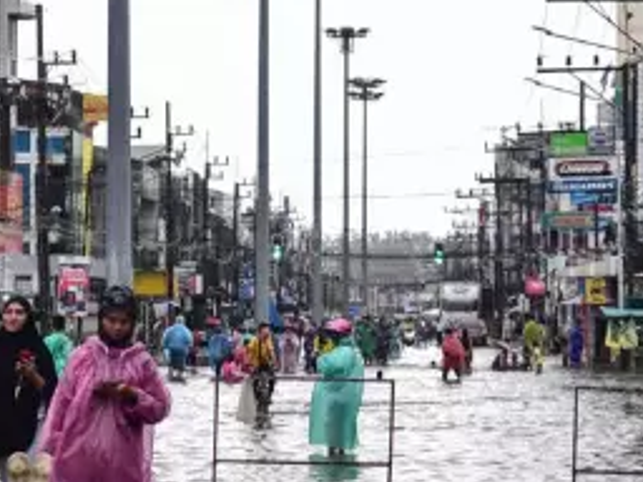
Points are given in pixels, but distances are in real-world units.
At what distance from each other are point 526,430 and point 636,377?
30650 millimetres

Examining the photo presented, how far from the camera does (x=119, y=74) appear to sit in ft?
88.3

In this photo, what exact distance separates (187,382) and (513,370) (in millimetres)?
19902

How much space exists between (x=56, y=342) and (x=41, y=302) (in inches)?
2034

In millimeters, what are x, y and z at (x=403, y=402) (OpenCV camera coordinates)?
(1496, 2969, 47356)

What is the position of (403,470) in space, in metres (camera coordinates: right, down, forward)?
(0.80, 2.26, 25.40)

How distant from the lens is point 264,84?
199ft

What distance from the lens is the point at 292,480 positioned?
930 inches

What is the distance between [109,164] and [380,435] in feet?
26.9

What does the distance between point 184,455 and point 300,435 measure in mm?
4926

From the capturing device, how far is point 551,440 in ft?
106

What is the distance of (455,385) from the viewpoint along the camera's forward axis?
196 ft

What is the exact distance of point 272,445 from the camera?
3033 centimetres

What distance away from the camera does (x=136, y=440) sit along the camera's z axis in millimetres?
13105

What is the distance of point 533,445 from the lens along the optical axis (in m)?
30.9

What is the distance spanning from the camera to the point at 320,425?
26726 mm

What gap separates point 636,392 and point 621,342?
2866cm

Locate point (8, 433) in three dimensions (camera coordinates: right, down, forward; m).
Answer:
(-2.05, 1.26, 16.99)
